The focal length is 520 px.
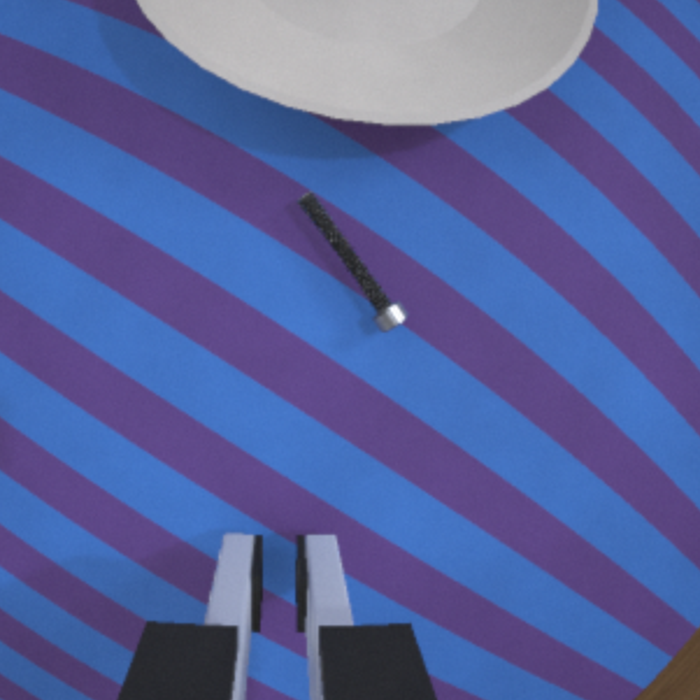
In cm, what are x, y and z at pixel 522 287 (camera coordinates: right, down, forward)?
(5.3, -2.0, 15.6)

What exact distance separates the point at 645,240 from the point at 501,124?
62mm

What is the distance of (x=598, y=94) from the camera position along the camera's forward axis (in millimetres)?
151

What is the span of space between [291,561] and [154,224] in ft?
0.38

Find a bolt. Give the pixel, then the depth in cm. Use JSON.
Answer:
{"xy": [354, 266], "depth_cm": 14.3}

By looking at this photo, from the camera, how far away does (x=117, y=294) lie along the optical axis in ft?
0.47

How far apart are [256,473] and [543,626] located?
12.6cm

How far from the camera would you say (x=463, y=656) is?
6.71 inches

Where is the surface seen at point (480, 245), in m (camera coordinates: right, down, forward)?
(0.040, -0.032, 0.153)

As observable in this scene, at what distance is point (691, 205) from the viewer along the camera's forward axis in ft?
0.52

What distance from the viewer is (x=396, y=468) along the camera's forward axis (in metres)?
0.16

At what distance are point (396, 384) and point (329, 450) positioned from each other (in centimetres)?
2.8

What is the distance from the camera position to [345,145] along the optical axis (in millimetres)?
146

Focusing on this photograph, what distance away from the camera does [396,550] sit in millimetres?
162

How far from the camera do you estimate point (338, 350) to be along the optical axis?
152mm
